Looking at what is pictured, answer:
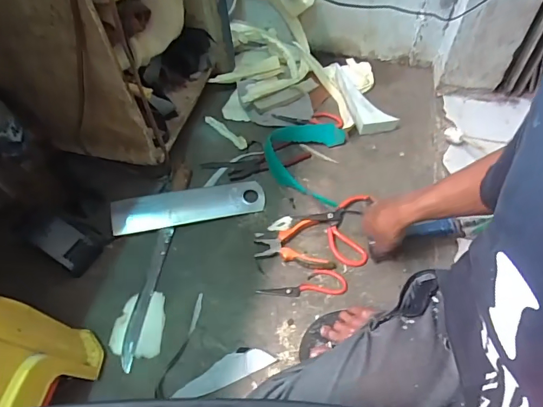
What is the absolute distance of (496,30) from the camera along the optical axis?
957mm

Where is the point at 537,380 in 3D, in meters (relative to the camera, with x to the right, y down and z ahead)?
(0.198, 0.131, 0.295)

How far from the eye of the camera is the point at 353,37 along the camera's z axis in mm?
1158

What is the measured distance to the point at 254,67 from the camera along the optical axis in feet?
3.676

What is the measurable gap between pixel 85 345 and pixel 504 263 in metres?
0.655

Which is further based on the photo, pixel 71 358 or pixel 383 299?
pixel 383 299

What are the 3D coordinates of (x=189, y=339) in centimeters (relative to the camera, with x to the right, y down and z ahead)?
(-14.1, 23.8, 73.0)

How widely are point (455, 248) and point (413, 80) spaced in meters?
0.553

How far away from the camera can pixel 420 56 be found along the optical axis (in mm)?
1165

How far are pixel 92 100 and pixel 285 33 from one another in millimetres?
664

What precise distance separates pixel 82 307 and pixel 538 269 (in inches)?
28.50

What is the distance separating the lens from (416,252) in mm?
818

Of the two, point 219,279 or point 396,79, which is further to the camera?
point 396,79

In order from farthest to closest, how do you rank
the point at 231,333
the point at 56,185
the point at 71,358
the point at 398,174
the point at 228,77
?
1. the point at 228,77
2. the point at 398,174
3. the point at 56,185
4. the point at 231,333
5. the point at 71,358

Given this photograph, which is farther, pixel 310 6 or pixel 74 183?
pixel 310 6

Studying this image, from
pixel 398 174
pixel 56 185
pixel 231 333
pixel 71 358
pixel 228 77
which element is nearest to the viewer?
pixel 71 358

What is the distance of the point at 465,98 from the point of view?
3.601ft

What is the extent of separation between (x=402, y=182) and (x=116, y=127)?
0.611 metres

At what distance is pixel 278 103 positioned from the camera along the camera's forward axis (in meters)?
1.044

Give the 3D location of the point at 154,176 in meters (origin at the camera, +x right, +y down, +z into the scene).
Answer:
(-0.252, -0.059, 0.907)

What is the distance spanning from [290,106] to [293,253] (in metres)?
0.425

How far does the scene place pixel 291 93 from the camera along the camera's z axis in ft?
3.527

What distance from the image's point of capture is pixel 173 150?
3.047 feet
